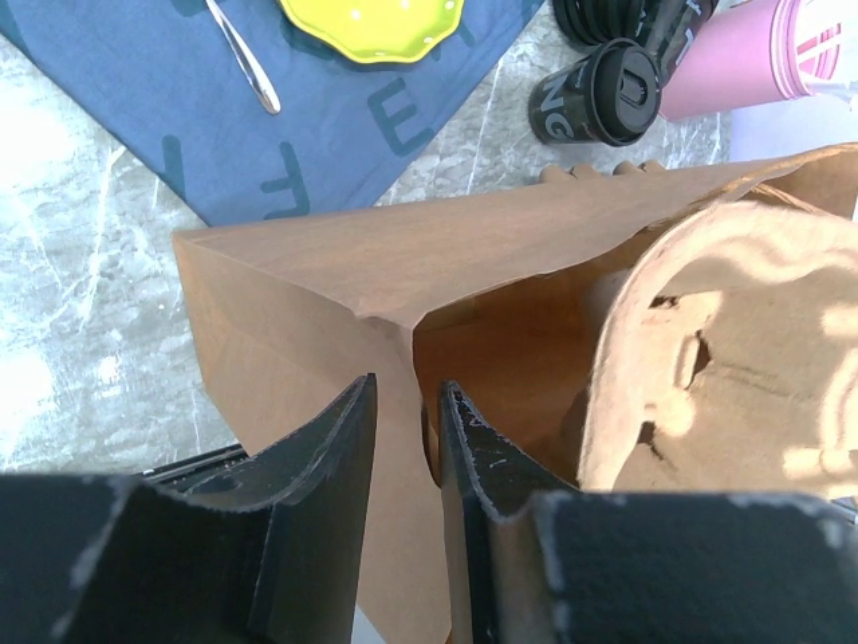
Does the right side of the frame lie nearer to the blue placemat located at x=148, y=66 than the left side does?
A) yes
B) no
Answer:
B
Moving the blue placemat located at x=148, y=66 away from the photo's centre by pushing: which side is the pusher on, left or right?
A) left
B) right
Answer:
B
